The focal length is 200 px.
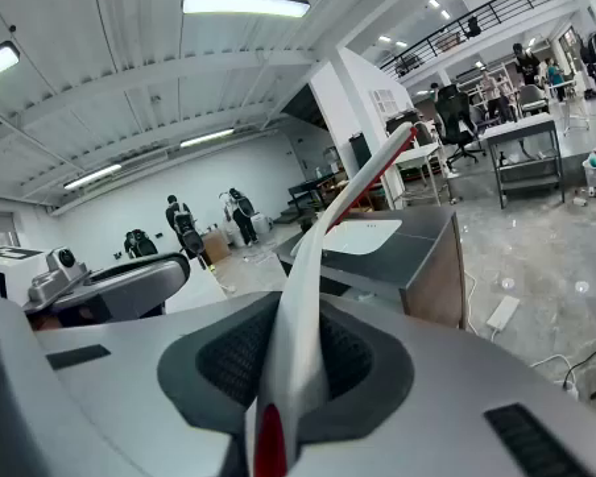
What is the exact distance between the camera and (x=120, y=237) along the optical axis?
3.886 m

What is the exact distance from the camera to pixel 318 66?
2.517 m

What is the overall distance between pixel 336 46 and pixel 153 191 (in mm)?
4908

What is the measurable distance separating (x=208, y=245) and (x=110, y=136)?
293.9 centimetres

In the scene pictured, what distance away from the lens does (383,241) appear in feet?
2.373

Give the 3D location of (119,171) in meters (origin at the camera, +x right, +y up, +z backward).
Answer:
(-4.120, 1.331, -3.469)

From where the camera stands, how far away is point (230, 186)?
489.9 centimetres

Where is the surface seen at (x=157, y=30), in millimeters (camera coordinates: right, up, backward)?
(-1342, 1859, -983)

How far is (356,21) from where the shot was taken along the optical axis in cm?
160.4

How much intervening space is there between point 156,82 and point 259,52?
1.445 meters

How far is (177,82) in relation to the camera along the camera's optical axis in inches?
75.19

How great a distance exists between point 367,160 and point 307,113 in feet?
6.817

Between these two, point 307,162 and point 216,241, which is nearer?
point 216,241

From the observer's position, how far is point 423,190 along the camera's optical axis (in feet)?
7.892

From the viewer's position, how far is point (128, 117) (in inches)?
82.40

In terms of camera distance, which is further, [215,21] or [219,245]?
[219,245]

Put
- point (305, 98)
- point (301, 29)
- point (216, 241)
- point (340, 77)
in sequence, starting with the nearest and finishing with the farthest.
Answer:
point (301, 29), point (340, 77), point (305, 98), point (216, 241)

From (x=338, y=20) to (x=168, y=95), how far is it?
8.920 feet

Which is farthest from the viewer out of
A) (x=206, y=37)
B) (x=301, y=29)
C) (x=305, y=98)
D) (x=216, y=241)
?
(x=216, y=241)

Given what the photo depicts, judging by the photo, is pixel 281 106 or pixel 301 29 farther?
pixel 281 106

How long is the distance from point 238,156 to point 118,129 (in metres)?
3.008

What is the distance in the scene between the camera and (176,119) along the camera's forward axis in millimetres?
2880

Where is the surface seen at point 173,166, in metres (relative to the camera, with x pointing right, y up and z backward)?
(-3.104, 1.670, -4.220)
